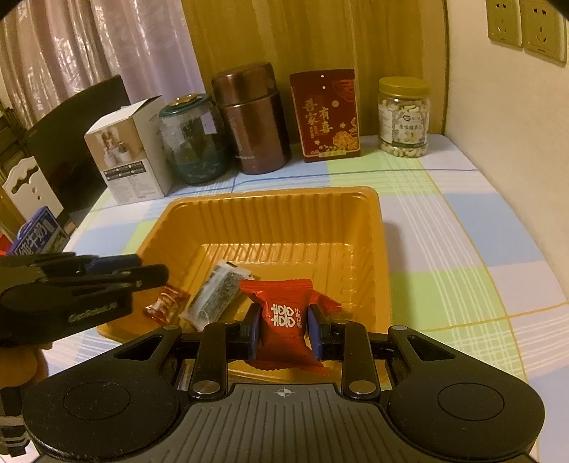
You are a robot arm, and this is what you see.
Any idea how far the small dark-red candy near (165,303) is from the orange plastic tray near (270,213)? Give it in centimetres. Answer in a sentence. The 3D distance between the small dark-red candy near (165,303) and the orange plastic tray near (270,213) comes to 16.3 centimetres.
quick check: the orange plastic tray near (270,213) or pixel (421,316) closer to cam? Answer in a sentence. Of the two, the orange plastic tray near (270,213) and pixel (421,316), the one nearest the camera is pixel (421,316).
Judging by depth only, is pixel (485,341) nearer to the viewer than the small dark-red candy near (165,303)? yes
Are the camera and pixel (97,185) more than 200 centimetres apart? no
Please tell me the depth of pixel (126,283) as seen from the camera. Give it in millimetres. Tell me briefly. The camera is separated from pixel (126,283) by 154 millimetres.
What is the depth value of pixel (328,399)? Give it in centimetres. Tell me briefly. The camera is separated from pixel (328,399) by 5.3 centimetres.
